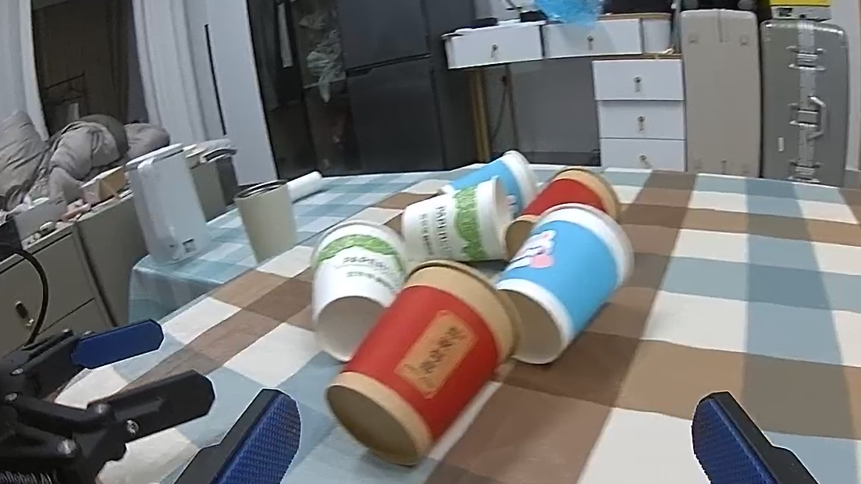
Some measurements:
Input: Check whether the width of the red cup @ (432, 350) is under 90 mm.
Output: Yep
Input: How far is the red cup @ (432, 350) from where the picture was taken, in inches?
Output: Roughly 8 in
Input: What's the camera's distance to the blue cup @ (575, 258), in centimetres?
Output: Roughly 28 cm
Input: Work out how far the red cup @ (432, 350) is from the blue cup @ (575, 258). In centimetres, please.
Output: Roughly 11 cm
